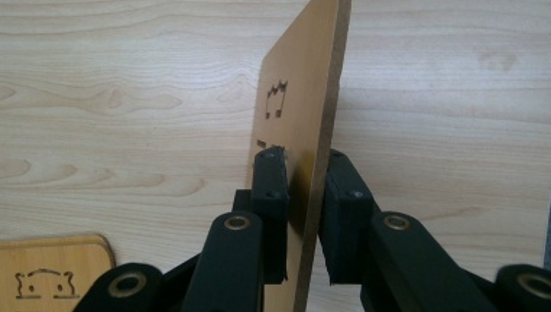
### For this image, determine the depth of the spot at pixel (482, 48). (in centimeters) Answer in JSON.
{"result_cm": 18.1}

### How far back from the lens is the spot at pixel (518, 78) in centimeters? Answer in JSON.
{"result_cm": 17.8}

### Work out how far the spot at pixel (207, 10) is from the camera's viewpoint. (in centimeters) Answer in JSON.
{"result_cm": 22.0}

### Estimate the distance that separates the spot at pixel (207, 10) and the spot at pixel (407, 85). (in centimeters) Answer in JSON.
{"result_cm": 14.5}

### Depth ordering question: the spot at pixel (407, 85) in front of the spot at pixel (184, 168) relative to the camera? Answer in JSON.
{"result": true}

